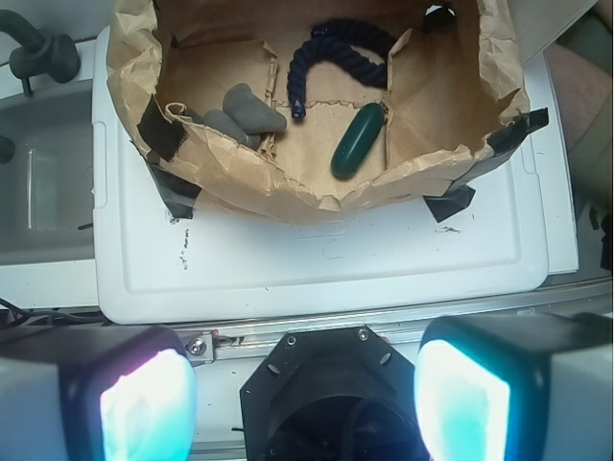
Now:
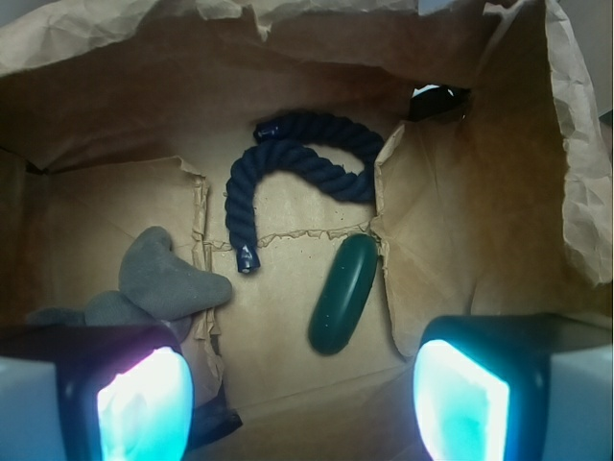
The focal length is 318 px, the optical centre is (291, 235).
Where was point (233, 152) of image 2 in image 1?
[296, 44]
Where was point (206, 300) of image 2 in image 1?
[271, 123]
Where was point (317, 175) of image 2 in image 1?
[349, 61]
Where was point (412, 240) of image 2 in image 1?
[411, 115]
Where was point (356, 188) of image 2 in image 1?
[375, 73]
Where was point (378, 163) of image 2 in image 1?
[390, 54]
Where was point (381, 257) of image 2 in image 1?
[386, 120]
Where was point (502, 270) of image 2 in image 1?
[468, 132]
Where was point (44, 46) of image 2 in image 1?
out of view
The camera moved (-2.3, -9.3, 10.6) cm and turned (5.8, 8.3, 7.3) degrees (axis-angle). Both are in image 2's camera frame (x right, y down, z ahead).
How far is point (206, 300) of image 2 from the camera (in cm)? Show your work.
Same point in image 1: (271, 123)
Lens distortion: small
Corrected for the turn = (271, 123) rotated by (-5.8, -8.3, -7.3) degrees = (213, 162)
Parallax in y = 162 − 300 = -138 px
Pixels from centre = 162 − 235 = -73 px
Depth = (focal length × move down − pixels from centre × move ahead) ÷ parallax = (318 × (-9.3) − (-73) × 10.6) ÷ (-138) = (-2957.4 − (-773.8)) ÷ (-138) = -2183.6 ÷ (-138) = 15.8 cm
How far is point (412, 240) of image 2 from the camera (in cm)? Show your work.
Same point in image 1: (411, 115)
Lens distortion: small
Corrected for the turn = (411, 115) rotated by (-5.8, -8.3, -7.3) degrees = (345, 144)
Parallax in y = 144 − 240 = -96 px
Pixels from centre = 144 − 235 = -91 px
Depth = (focal length × move down − pixels from centre × move ahead) ÷ parallax = (318 × (-9.3) − (-91) × 10.6) ÷ (-96) = (-2957.4 − (-964.6)) ÷ (-96) = -1992.8 ÷ (-96) = 20.8 cm
